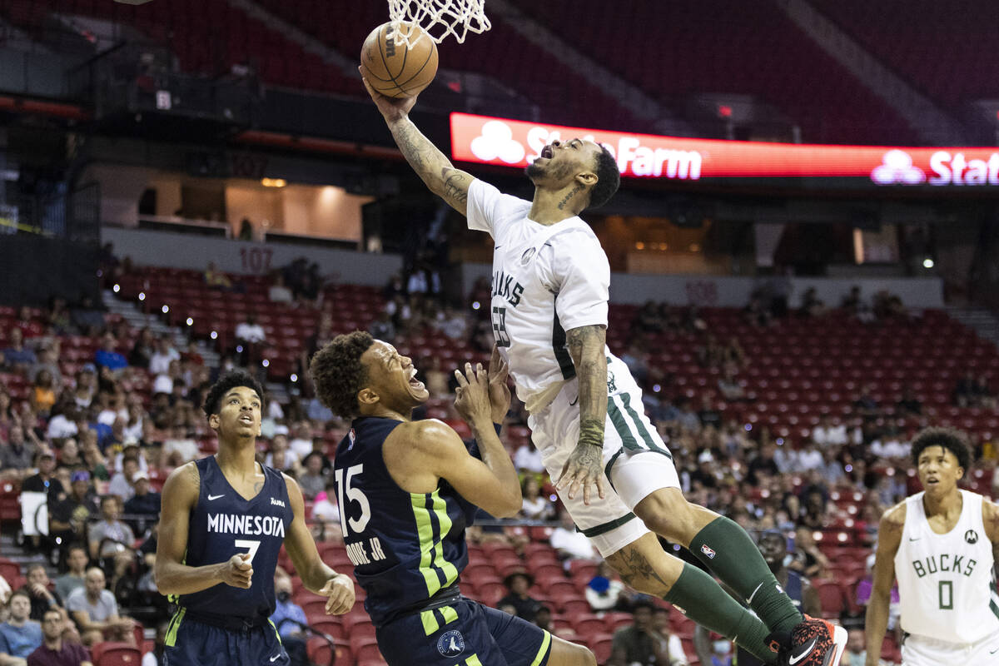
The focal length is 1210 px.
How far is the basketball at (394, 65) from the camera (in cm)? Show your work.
Endpoints: (360, 58), (438, 58)
Actual size ≈ 31.7 cm
Size in the image = 438 − 360 = 78 px
Depth = focal length × actual size ÷ size in the image = 1210 × 31.7 ÷ 78 = 491.8 cm
